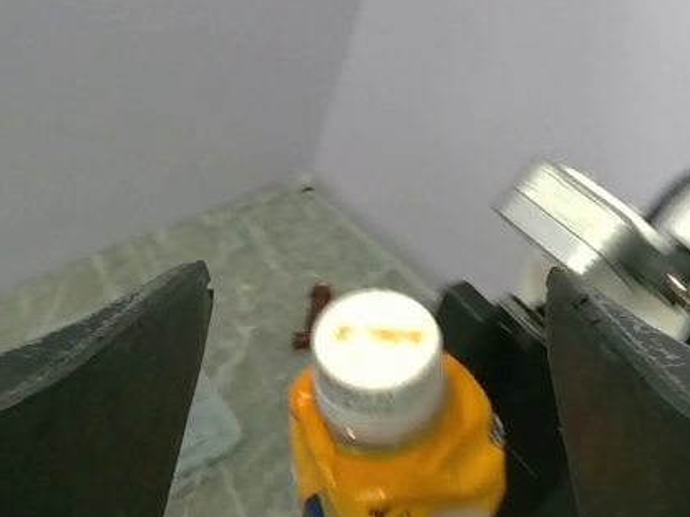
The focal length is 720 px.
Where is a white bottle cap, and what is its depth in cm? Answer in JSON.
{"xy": [375, 335], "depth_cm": 16.3}
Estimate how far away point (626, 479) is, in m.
0.10
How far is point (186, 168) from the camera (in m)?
0.91
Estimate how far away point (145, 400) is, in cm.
11.3
